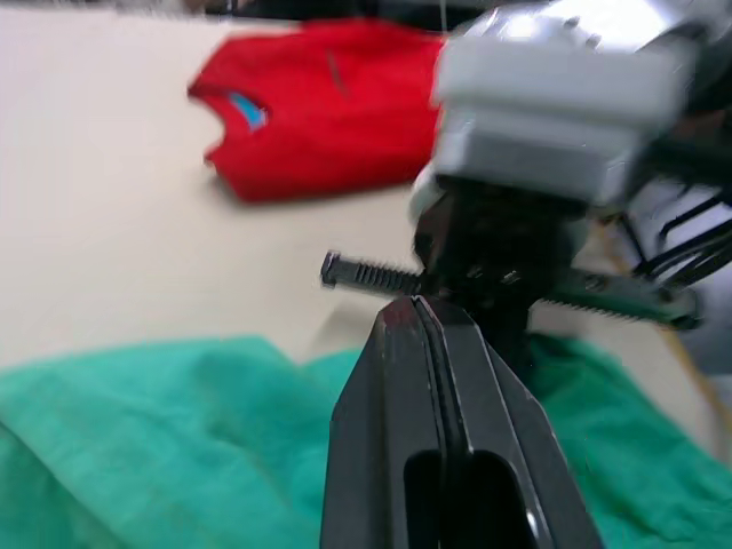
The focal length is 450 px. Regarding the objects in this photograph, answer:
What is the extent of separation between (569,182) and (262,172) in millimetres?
199

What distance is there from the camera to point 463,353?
69mm

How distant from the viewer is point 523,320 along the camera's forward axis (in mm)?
140

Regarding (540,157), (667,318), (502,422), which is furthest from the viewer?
(667,318)

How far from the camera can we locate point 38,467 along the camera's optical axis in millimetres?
125

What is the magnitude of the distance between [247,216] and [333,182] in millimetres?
56

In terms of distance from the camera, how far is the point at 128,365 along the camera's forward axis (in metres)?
0.142

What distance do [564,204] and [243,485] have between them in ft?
0.360

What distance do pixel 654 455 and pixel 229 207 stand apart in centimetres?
23.8

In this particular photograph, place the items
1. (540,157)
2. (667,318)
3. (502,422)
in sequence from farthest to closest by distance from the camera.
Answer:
(667,318)
(540,157)
(502,422)

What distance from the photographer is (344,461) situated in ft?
0.192

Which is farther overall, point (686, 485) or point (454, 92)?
point (686, 485)

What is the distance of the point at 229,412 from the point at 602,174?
118 mm

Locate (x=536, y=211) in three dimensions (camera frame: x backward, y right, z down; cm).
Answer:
(-11.6, 4.4, -1.6)

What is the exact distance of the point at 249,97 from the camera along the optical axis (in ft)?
1.211

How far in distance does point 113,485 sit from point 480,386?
10.2 cm

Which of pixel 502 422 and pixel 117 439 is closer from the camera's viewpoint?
pixel 502 422

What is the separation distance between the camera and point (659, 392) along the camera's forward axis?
0.183 meters

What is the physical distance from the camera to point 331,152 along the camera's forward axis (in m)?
0.282

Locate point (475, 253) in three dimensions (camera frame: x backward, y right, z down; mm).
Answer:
(-129, 31, -6)

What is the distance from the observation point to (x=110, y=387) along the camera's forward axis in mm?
133

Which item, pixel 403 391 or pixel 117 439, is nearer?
pixel 403 391

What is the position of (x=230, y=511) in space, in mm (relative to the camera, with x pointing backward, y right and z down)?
(-114, -34, 61)
